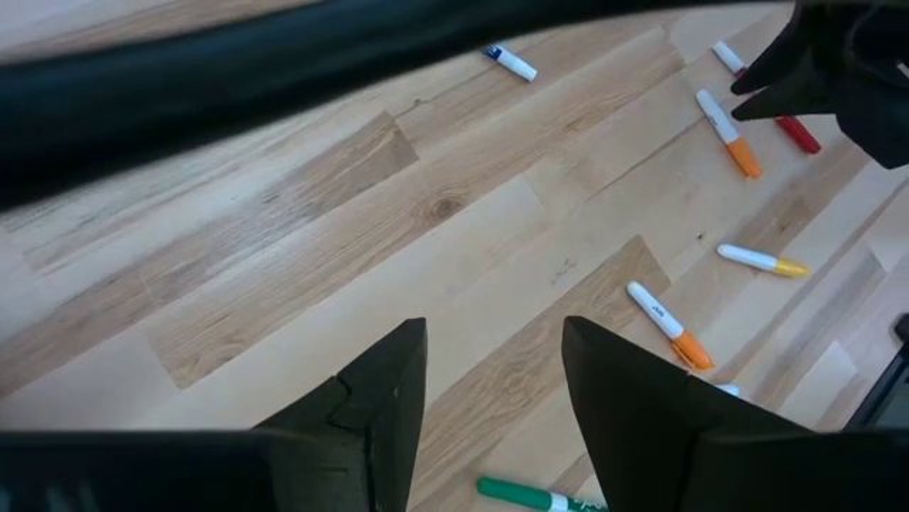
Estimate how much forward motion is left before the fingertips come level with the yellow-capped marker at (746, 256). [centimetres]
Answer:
Around 24.8cm
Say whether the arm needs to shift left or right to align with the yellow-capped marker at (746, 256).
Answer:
Right
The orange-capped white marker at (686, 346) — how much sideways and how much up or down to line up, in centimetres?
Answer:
Right: 15.4cm and down: 11.5cm
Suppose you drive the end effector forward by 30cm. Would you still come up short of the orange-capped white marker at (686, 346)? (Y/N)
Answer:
N
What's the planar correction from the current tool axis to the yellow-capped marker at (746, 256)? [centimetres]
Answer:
Right: 21.9cm and down: 6.6cm
